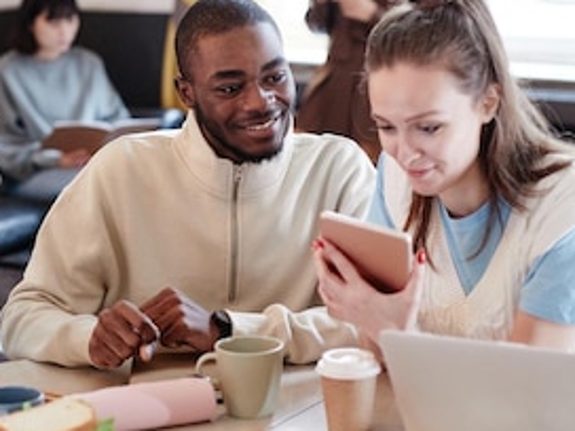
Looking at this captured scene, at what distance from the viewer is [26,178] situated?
17.4 feet

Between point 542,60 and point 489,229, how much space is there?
3286mm

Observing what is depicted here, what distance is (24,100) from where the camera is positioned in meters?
5.46

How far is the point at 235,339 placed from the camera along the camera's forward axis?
2197mm

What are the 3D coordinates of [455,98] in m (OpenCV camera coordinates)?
(0.23, -0.16, 2.28)

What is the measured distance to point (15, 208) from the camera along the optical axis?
5.02 meters

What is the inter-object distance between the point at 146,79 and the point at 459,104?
3982mm

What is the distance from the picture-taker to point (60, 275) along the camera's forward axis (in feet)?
8.64

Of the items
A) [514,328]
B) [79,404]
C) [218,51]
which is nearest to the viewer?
[79,404]

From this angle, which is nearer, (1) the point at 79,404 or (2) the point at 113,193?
(1) the point at 79,404

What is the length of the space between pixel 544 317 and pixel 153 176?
81 centimetres

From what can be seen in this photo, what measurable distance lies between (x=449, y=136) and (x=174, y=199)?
60 centimetres

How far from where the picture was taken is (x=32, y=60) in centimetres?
557

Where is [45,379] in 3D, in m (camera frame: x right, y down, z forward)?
(-0.35, 0.24, 2.36)

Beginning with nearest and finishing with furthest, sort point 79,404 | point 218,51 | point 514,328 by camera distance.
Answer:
point 79,404, point 514,328, point 218,51

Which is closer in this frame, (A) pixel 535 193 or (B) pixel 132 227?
(A) pixel 535 193

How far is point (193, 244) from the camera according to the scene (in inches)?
106

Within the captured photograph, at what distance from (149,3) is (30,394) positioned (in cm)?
426

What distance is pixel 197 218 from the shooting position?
8.82 ft

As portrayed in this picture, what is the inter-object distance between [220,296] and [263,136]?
0.91 ft

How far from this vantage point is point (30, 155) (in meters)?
5.32

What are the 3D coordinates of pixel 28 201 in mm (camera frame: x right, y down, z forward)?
(-813, -43, 5092)
